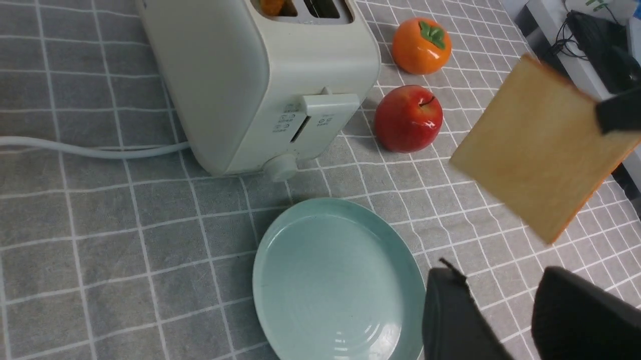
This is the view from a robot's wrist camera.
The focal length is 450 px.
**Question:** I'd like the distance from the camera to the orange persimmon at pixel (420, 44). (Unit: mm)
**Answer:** ~614 millimeters.

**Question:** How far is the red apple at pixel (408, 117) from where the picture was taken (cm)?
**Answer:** ~51.5 centimeters.

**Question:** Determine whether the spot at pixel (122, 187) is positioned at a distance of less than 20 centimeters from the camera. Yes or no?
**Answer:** No.

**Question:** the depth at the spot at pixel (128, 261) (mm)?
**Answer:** ~358 millimeters.

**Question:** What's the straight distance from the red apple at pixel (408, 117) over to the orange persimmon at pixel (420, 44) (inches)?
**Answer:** ~6.1 inches.

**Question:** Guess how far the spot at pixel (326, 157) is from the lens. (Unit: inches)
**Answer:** ~20.0 inches.

